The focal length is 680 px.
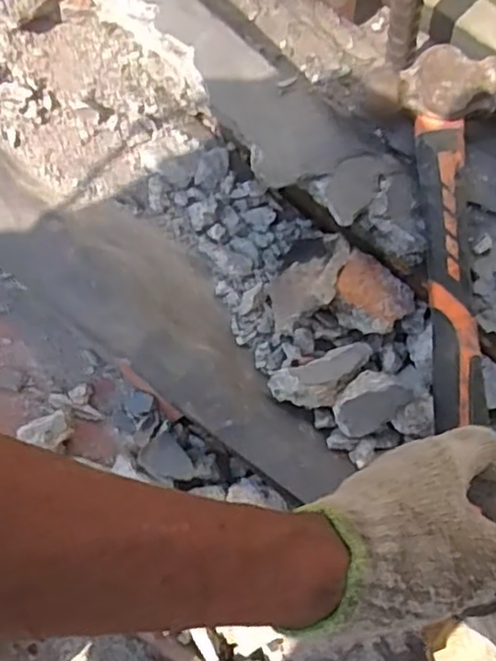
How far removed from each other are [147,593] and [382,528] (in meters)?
0.09

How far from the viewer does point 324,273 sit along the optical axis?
479 millimetres

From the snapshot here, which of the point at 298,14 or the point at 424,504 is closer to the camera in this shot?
the point at 424,504

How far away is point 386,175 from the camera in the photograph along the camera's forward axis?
46.9cm

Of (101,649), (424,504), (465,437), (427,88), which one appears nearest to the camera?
(424,504)

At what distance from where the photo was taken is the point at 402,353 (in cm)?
52.9

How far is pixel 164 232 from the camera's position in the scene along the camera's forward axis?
52.8 cm

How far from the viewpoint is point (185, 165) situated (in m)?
0.53

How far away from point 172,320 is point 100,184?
0.370 feet

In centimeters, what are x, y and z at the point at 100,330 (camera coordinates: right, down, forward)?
(-10.3, 0.1, 49.2)

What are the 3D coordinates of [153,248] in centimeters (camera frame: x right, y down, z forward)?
(-7.0, -6.0, 52.3)

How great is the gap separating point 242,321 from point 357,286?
0.301 feet

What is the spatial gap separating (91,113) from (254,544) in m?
0.38

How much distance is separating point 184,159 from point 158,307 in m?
0.12

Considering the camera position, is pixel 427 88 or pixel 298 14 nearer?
pixel 427 88

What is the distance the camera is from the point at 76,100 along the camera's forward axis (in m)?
0.52

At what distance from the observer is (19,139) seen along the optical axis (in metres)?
0.51

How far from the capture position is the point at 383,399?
492 millimetres

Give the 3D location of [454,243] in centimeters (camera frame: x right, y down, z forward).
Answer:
(13.6, -5.7, 44.7)

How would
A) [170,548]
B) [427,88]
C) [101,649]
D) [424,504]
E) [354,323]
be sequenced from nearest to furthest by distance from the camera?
[170,548], [424,504], [427,88], [354,323], [101,649]

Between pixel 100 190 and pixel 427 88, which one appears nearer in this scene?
pixel 427 88

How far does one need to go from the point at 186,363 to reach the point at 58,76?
0.23m

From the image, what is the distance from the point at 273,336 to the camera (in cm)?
51.7
